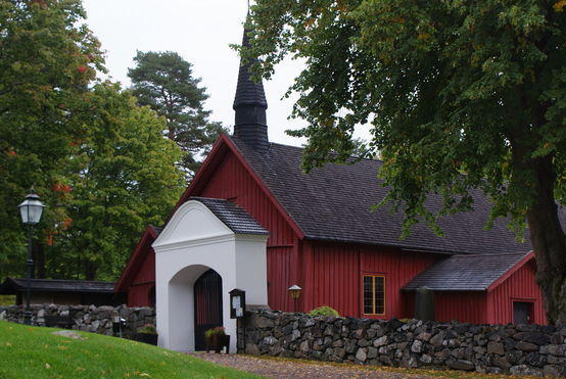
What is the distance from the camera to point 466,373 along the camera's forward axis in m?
16.1

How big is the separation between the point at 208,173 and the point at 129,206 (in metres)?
15.2

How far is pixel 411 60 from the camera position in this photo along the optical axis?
1627 cm

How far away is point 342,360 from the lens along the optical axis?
743 inches

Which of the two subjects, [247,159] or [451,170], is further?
[247,159]

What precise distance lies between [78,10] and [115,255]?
15.2 metres

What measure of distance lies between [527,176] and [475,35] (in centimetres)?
315

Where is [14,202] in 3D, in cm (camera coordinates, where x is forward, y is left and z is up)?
(2687, 927, -46)

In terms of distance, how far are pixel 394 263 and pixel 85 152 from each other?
21.4 meters

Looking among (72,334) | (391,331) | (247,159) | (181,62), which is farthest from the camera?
(181,62)

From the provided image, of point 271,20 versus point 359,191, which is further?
point 359,191

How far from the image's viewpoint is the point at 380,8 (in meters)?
14.4

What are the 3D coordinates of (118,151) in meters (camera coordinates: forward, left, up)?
(41.95, 8.91, 2.04)

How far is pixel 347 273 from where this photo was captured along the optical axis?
24.7m

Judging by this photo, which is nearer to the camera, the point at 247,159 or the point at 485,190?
the point at 485,190

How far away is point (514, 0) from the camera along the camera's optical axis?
1314 centimetres

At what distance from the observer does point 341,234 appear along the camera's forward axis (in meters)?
24.2

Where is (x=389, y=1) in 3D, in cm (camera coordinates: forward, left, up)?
(1433, -198, 348)

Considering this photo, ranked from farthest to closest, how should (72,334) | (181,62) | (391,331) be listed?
(181,62) → (391,331) → (72,334)

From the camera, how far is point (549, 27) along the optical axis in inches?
538

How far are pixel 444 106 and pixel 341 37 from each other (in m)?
3.16

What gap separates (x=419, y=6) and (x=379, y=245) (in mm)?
11683

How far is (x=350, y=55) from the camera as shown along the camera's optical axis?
18.1 meters
